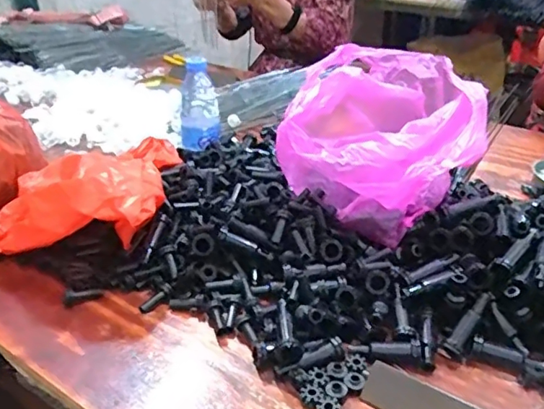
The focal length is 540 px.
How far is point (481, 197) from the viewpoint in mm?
606

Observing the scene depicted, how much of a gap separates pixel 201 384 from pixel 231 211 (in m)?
0.210

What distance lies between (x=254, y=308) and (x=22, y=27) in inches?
46.12

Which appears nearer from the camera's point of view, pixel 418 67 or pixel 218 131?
pixel 418 67

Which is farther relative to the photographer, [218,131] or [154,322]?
[218,131]

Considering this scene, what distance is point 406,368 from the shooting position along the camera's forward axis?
0.505 meters

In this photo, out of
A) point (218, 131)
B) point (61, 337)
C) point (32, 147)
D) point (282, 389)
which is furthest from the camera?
point (218, 131)

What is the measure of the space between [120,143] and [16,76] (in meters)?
0.550

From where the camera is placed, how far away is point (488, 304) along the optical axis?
52.5cm

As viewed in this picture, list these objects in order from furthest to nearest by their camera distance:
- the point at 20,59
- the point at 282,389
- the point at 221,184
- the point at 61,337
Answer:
the point at 20,59 → the point at 221,184 → the point at 61,337 → the point at 282,389

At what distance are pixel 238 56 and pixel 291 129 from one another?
171.1 centimetres

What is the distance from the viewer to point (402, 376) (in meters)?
0.470

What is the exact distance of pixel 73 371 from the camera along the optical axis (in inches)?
19.60

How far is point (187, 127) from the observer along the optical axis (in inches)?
34.57

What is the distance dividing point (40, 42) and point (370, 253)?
112.2cm

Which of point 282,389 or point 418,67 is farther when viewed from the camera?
point 418,67

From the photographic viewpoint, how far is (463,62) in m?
2.457

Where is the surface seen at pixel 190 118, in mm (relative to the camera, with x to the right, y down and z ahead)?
(-130, -137, 873)

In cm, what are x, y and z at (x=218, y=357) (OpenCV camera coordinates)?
(-5.0, 14.5, 51.7)

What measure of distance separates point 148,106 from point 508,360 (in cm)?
83.4

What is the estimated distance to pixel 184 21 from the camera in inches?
78.99

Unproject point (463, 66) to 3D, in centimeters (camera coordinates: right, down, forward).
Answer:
(86.8, -62.3, 246.4)

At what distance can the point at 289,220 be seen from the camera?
59.7 cm
